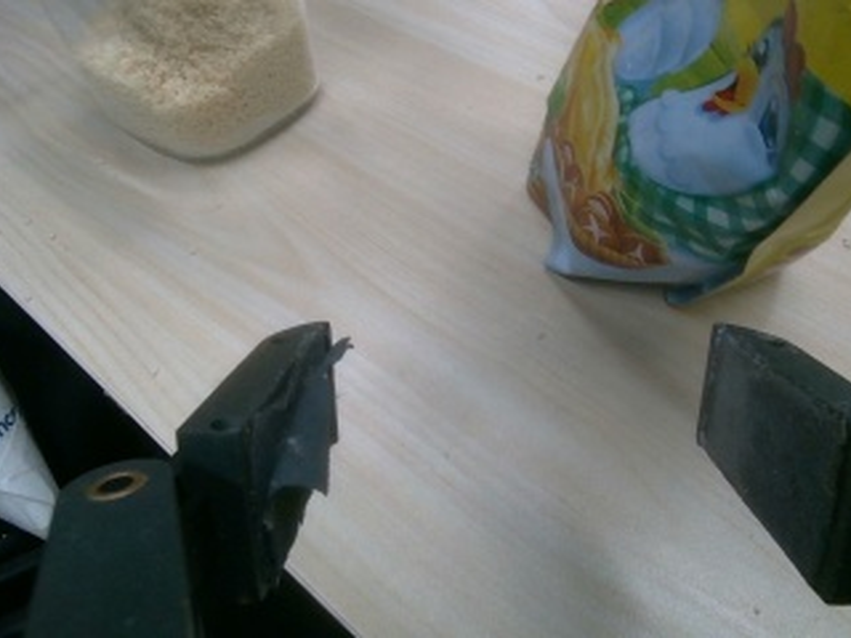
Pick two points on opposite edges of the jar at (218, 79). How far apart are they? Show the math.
Actual size ≈ 7.9 cm
Opposite edges: (86, 79), (315, 79)
Size in the image = 315 - 86 = 229 px
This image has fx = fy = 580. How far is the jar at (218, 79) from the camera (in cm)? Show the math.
Distance = focal length * actual size / size in the image = 580 * 7.9 / 229 = 20.0 cm
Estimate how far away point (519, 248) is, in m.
0.19
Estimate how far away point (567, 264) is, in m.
0.17
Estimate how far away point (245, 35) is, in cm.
19.7
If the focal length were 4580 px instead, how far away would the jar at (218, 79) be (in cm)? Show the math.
Distance = focal length * actual size / size in the image = 4580 * 7.9 / 229 = 158.0 cm
